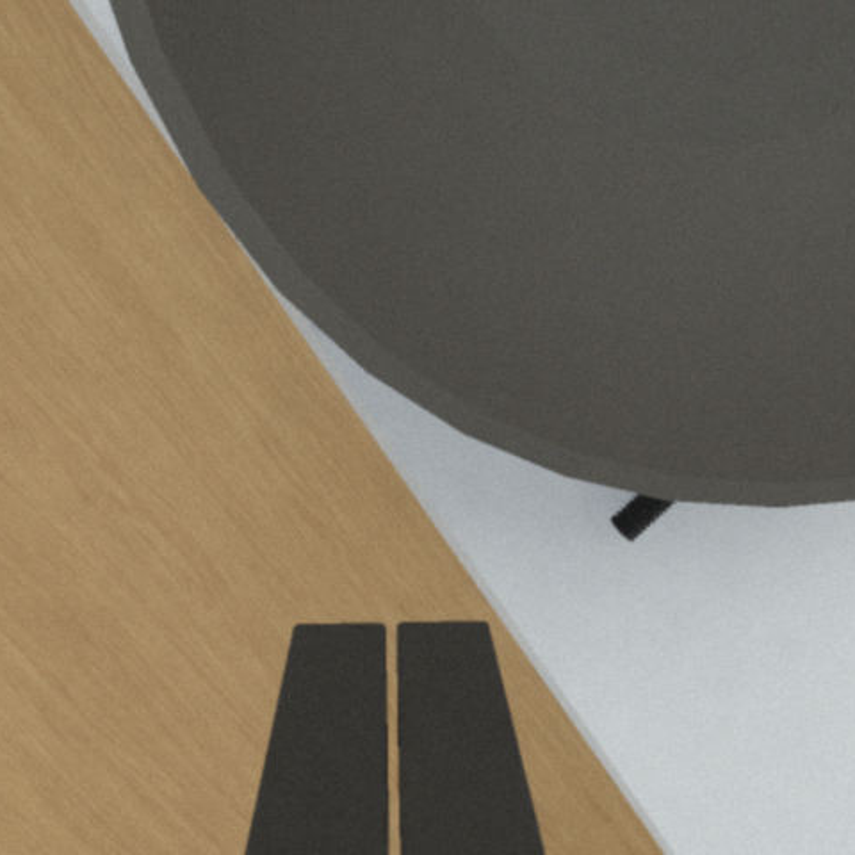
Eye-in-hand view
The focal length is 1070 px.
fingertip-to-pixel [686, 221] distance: 0.067 m
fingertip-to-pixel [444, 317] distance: 0.041 m
